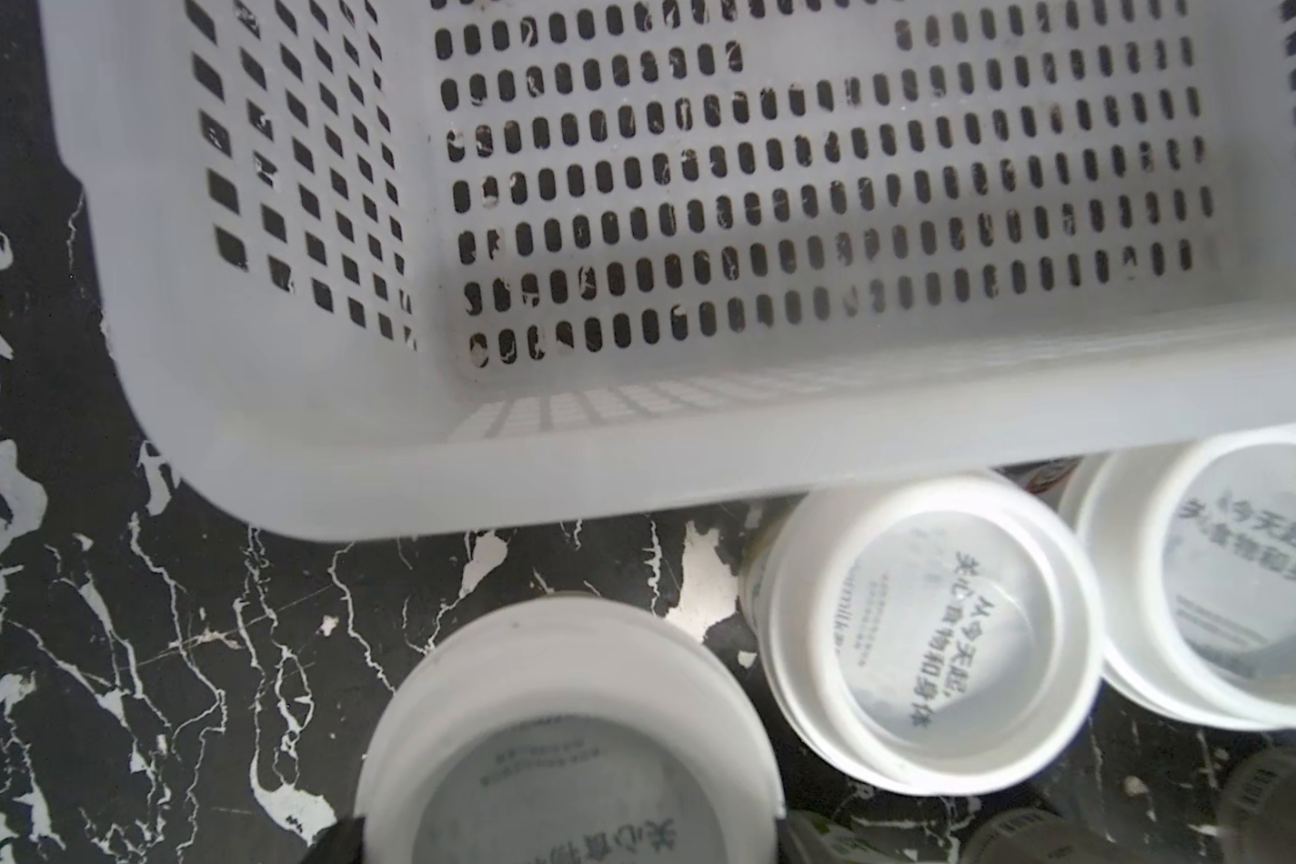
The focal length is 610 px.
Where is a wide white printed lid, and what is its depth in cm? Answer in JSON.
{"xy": [929, 605], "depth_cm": 13.7}
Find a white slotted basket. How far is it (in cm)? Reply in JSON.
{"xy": [535, 245], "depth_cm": 19.6}
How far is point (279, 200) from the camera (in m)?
0.125
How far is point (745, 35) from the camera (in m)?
0.199
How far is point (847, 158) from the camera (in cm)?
19.8
